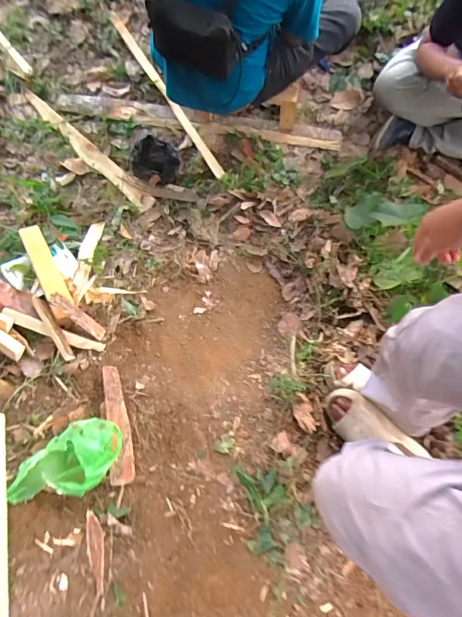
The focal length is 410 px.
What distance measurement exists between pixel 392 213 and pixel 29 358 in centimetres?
109.2

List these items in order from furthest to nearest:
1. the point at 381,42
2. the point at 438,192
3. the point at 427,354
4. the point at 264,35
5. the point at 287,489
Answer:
1. the point at 381,42
2. the point at 438,192
3. the point at 264,35
4. the point at 287,489
5. the point at 427,354

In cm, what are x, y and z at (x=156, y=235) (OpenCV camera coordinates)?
(-24.6, -24.0, 136.0)

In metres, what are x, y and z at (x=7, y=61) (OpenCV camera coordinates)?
(-0.872, -0.962, 1.611)

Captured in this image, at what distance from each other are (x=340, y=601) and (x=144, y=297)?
86.7 centimetres

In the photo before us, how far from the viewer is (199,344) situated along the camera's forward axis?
114.2 centimetres

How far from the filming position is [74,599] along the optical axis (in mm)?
780

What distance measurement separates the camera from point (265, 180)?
140.6 cm

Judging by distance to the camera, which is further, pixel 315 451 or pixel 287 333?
pixel 287 333

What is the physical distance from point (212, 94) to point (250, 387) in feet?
2.885

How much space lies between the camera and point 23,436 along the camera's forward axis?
0.927 metres

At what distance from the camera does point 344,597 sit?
88.8 centimetres

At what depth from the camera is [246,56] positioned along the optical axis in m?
1.118

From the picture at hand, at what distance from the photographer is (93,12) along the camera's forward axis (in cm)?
167.2

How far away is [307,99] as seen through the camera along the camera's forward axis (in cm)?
155.0

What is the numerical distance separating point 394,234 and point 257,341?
1.865 ft

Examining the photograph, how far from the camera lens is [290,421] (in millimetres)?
1023

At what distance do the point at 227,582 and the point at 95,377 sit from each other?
21.66 inches

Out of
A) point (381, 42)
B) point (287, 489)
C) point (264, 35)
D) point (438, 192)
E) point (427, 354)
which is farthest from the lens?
point (381, 42)

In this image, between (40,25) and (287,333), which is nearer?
(287,333)

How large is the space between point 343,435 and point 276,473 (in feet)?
0.671

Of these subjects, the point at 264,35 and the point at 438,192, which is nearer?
the point at 264,35

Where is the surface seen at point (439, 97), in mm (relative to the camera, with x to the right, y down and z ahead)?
(680, -689, 1346)
